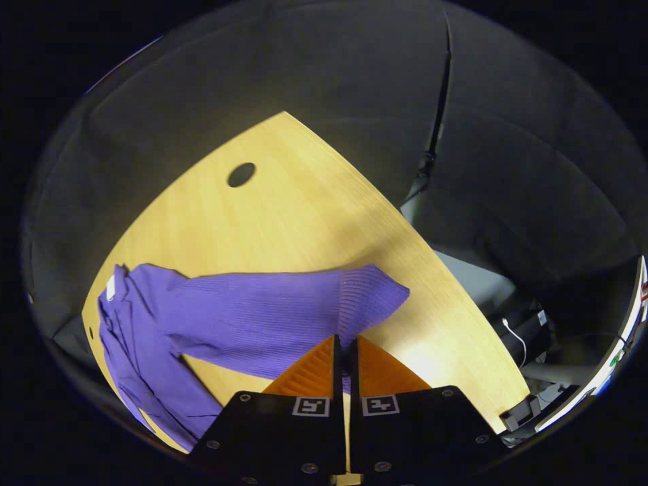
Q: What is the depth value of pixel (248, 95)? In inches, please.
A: Around 11.2 inches.
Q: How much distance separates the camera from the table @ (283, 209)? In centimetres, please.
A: Roughly 26.5 centimetres from the viewpoint.
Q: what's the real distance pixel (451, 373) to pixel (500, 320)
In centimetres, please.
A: Straight line: 44.1 centimetres.
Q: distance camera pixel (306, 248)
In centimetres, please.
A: 23.5 centimetres.
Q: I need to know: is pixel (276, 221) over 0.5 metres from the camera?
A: No.
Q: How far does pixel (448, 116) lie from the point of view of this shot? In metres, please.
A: About 0.367 metres from the camera.
